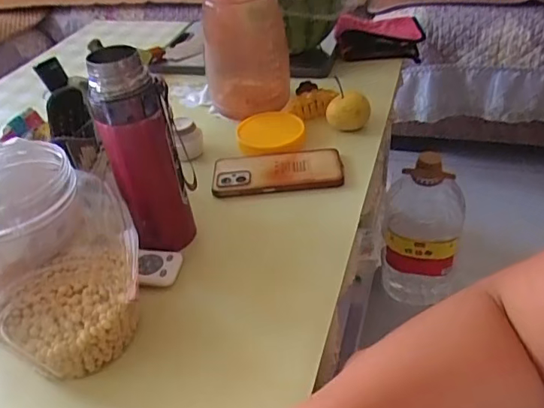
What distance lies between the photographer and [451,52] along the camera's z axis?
1.249 meters

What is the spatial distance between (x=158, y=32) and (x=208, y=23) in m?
0.470

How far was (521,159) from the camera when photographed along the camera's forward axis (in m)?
1.309

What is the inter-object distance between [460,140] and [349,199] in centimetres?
100.2

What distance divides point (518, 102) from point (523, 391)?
3.671 ft

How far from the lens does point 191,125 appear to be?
2.179 ft

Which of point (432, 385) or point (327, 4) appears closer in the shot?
point (432, 385)

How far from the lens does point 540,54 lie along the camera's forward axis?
3.906 ft

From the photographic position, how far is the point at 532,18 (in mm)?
1188

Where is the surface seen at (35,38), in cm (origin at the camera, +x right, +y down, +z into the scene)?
(-72.9, -51.1, 152.4)

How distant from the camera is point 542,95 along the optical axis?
4.064 feet

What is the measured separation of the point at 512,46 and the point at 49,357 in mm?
1229

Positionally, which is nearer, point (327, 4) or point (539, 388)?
point (539, 388)

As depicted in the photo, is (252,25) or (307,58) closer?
(252,25)

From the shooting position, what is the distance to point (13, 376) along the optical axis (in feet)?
1.404

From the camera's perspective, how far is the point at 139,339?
0.450m

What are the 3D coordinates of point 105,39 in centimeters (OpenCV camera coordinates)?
(-39.4, -39.1, 117.1)

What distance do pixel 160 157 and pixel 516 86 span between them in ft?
3.512

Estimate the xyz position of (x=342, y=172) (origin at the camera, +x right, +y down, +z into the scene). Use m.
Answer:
(0.087, -0.040, 0.611)

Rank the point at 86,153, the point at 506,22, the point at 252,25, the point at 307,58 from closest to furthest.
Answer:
the point at 86,153
the point at 252,25
the point at 307,58
the point at 506,22

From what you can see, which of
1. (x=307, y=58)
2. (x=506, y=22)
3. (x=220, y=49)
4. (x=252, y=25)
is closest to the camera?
(x=252, y=25)

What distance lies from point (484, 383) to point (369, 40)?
71.3 cm

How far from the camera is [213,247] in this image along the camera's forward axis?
21.16 inches
